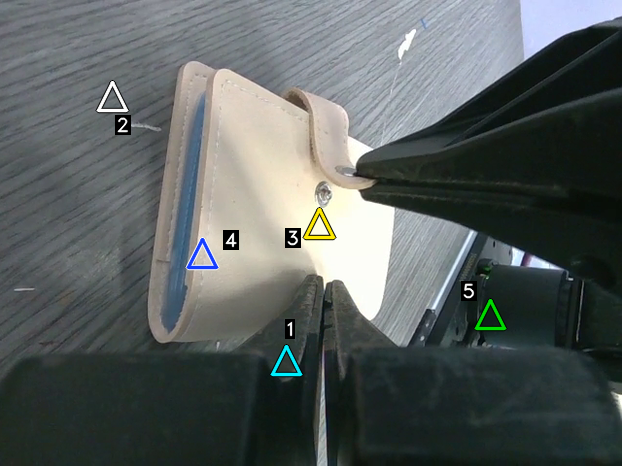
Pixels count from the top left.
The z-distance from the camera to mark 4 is 11.0cm.
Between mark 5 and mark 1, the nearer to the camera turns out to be mark 1.
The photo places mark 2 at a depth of 10.6cm.
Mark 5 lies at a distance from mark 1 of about 26.0cm.
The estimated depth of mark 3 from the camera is 14.7cm.
